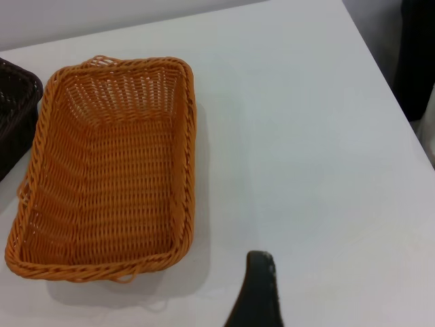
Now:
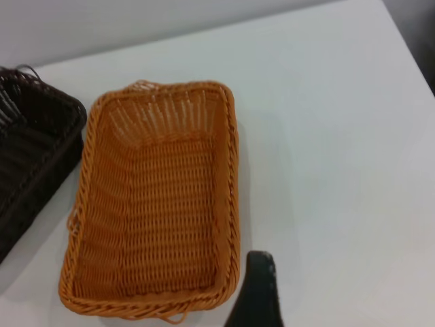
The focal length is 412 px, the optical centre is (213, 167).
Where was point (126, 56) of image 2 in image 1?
[88, 41]
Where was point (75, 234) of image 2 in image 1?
[25, 202]
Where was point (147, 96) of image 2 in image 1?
[106, 72]
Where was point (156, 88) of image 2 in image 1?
[115, 63]
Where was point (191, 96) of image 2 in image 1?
[150, 73]
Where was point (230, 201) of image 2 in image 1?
[186, 169]
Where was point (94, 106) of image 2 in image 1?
[50, 81]
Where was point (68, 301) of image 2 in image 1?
[15, 265]
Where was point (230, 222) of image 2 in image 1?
[185, 187]
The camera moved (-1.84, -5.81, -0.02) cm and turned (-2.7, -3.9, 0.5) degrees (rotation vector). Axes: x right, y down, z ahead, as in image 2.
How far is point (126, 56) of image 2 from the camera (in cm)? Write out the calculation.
In image 1: (88, 41)
Lens distortion: small
Without the rotation = (88, 41) rotated by (2.7, 3.9, -0.5) degrees = (115, 23)
Parallax in y = 23 - 56 = -33 px
Pixels from centre = 23 - 167 = -144 px
Depth = (focal length * move down - pixels from centre * move ahead) / parallax = (412 * (-5.81) - (-144) * (-0.02)) / (-33) = (-2393.72 - 2.88) / (-33) = -2396.6 / (-33) = 72.6 cm
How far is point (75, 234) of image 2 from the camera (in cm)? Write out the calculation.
In image 1: (25, 202)
Lens distortion: small
Without the rotation = (25, 202) rotated by (2.7, 3.9, -0.5) degrees = (59, 183)
Parallax in y = 183 - 234 = -51 px
Pixels from centre = 183 - 167 = 16 px
Depth = (focal length * move down - pixels from centre * move ahead) / parallax = (412 * (-5.81) - 16 * (-0.02)) / (-51) = (-2393.72 - (-0.32)) / (-51) = -2393.4 / (-51) = 46.9 cm
